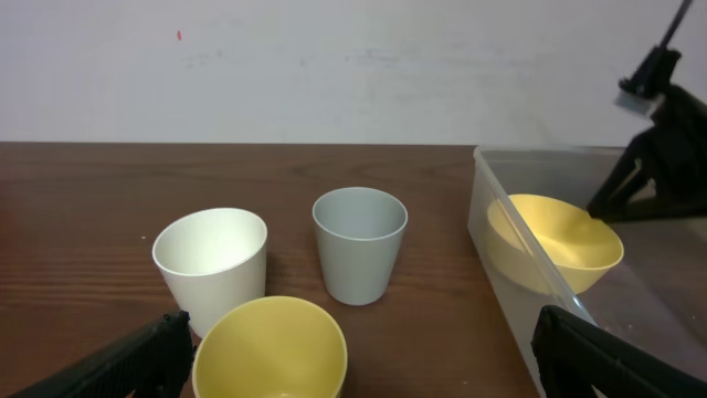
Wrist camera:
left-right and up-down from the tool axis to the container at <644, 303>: Right 268 millimetres, down 159 millimetres.
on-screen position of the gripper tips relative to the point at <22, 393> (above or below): Above.
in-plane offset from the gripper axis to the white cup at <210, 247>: Left 119 millimetres, down 91 millimetres.
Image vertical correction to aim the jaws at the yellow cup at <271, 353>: Down.
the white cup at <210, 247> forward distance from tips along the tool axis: 174 millimetres.
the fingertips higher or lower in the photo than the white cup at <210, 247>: Lower.
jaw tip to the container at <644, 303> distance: 361 millimetres.
